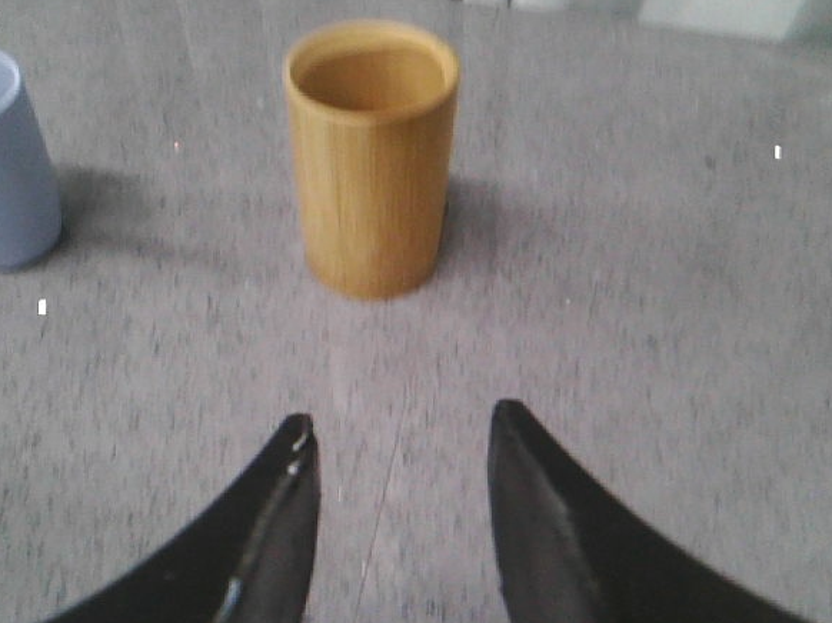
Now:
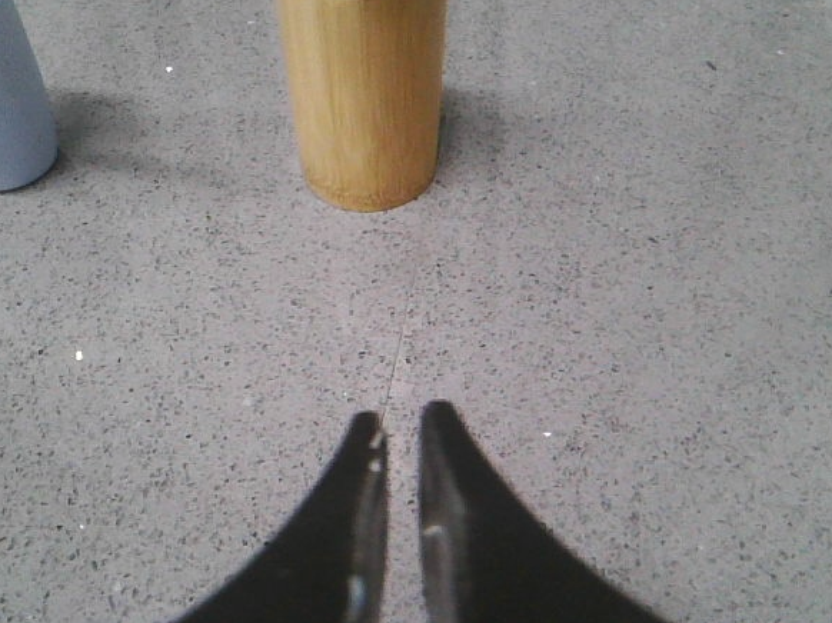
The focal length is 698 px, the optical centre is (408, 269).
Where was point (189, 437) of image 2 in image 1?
hidden
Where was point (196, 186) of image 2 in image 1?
[199, 271]
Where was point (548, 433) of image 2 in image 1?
hidden
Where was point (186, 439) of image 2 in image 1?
hidden
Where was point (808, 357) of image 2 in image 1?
[805, 473]
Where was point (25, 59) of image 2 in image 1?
[37, 145]
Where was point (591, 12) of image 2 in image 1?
[592, 103]
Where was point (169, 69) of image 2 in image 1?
[176, 148]
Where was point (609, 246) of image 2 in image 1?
[608, 347]
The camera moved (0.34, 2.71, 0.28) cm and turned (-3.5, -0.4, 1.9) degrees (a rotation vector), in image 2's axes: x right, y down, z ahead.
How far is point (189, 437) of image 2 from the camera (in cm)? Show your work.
Same point in image 1: hidden, so can't triangulate
Depth ≈ 30.6 cm
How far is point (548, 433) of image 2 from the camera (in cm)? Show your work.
Same point in image 1: hidden, so can't triangulate
Depth ≈ 30.6 cm
